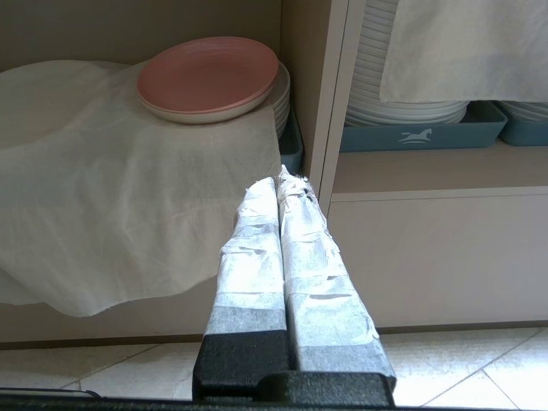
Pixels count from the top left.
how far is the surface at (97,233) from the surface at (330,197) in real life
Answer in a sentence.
The 3D distance between the surface at (330,197) and the surface at (97,233) comes to 0.31 meters.
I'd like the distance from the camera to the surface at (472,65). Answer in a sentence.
The range from the camera to the surface at (472,65) is 0.47 meters.
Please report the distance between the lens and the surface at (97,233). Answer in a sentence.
The surface at (97,233) lies at roughly 0.46 meters from the camera.
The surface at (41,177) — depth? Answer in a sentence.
The scene depth at the surface at (41,177) is 0.43 meters.
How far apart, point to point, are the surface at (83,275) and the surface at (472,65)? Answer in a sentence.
The straight-line distance between the surface at (83,275) and the surface at (472,65) is 0.58 meters.
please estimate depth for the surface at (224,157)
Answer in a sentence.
The depth of the surface at (224,157) is 0.44 meters.
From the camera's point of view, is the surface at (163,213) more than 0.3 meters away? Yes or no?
yes
